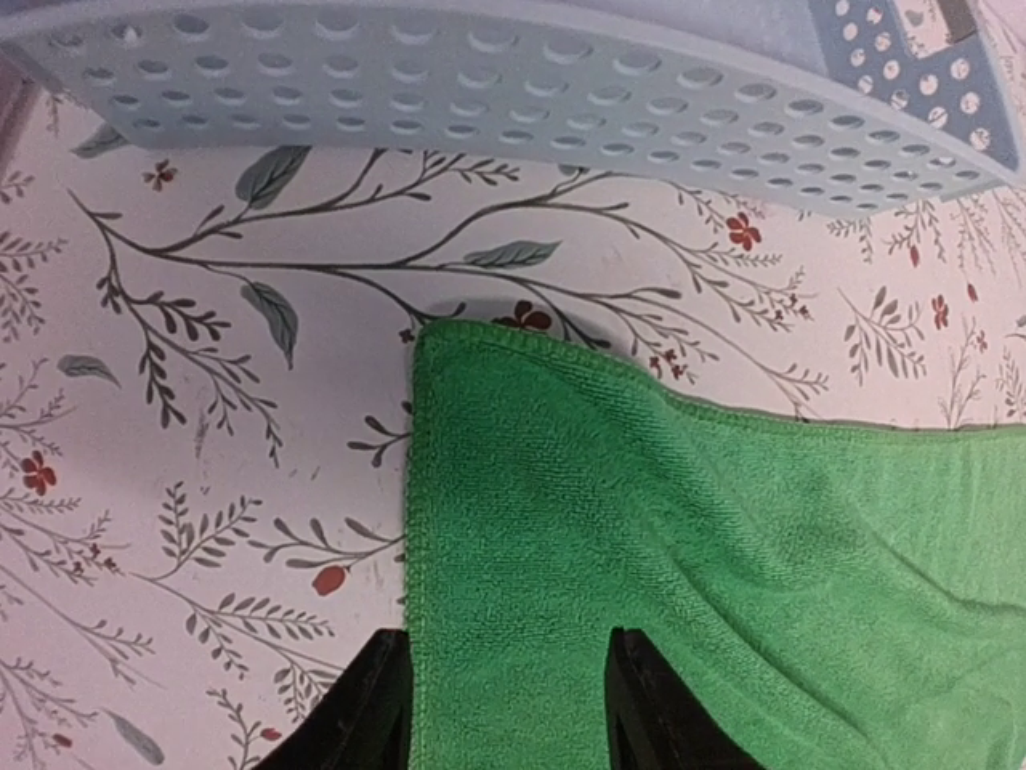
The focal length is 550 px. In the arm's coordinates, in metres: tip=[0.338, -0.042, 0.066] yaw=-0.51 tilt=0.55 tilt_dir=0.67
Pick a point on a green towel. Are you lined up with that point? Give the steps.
Green towel: at (824, 576)
Going straight down, the gripper lands at: (464, 567)
Offset right in the image ≈ 0.141 m
Offset up in the image ≈ -0.022 m
Image right, in the arm's axes = (cos(yaw), sin(yaw)) = (cos(-0.51), sin(-0.51)) = (0.873, -0.488)
Image up, in the arm's axes = (-sin(yaw), cos(yaw)) = (0.488, 0.873)
Move = offset right × image right + offset up × image up = 0.141 × (0.873, -0.488) + (-0.022) × (0.488, 0.873) = (0.112, -0.088) m
Goal = tip + move = (0.338, -0.042) + (0.112, -0.088) = (0.450, -0.130) m
Distance to move = √(0.112² + (-0.088)²) = 0.142 m
Lined up (within 0.02 m)? 0.142 ≥ 0.02, so no
